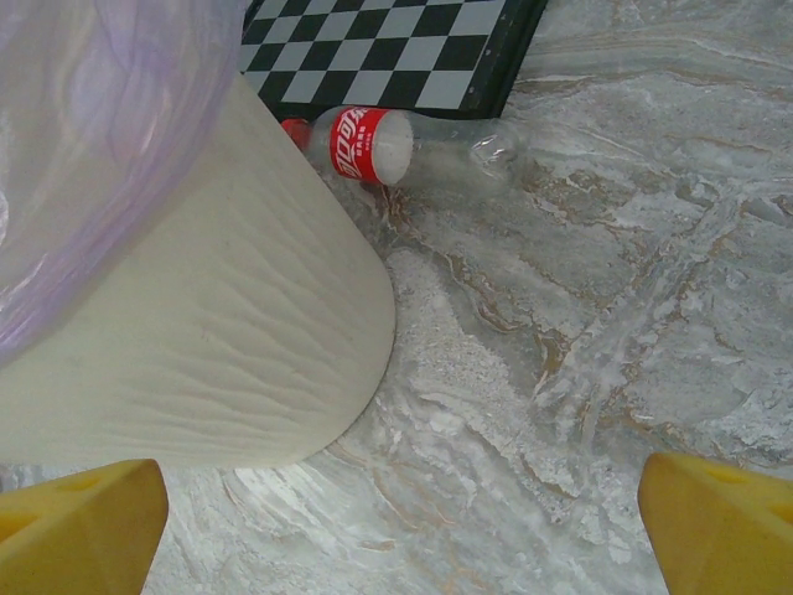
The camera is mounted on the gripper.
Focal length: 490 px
What's the left-right separation from the fingertips to the checkered board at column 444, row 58 in millimetres?
40 to the right
Measured only along the gripper's pointing direction, how far away from the fingertips is the checkered board in millimetres? Leave out the unit.
398
Am I supposed to move up or down in my camera frame to point at the checkered board?
up
